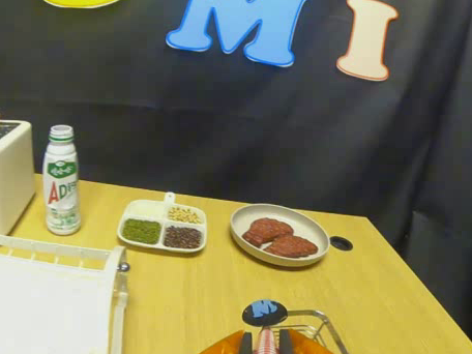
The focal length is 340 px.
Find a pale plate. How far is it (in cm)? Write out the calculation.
Location: (311, 232)
Endpoints: (231, 220), (326, 251)
Apparent size = √((326 - 231)² + (251 - 220)²) = 100 px
Actual size ≈ 20.3 cm
Distance = focal length · actual size / apparent size = 340 · 20.3 / 100 = 69.0 cm
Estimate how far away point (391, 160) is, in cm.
107.5
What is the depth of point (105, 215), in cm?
58.9
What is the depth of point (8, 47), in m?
0.56
